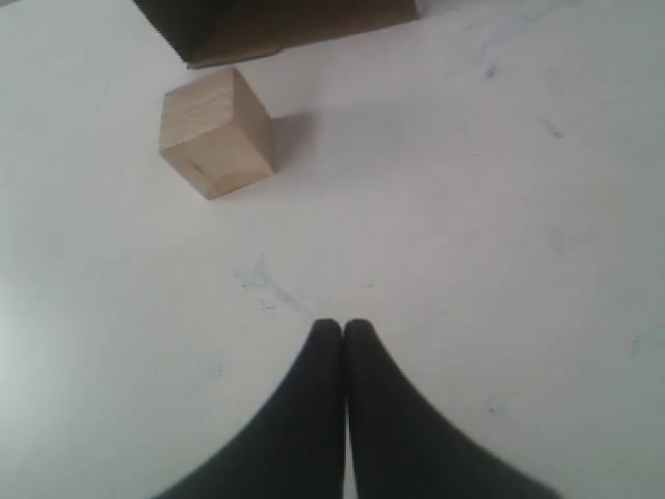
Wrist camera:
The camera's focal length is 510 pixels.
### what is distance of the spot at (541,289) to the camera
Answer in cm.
28.1 cm

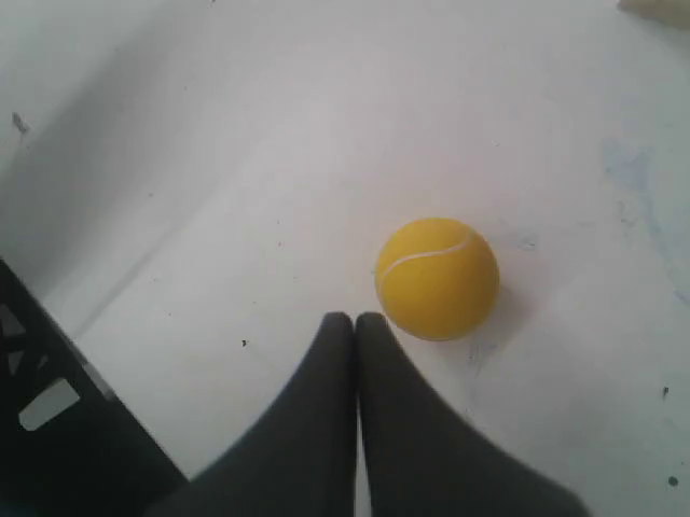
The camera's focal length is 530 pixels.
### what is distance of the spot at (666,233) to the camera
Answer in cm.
28.6 cm

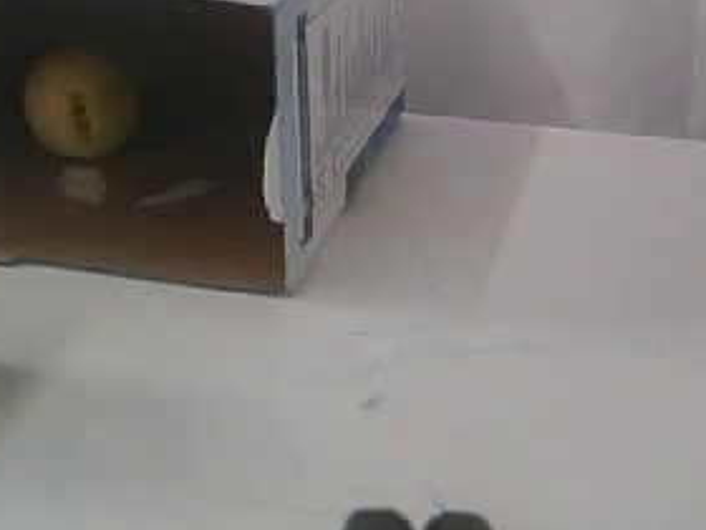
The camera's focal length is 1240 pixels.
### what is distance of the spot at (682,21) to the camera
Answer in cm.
73.2 cm

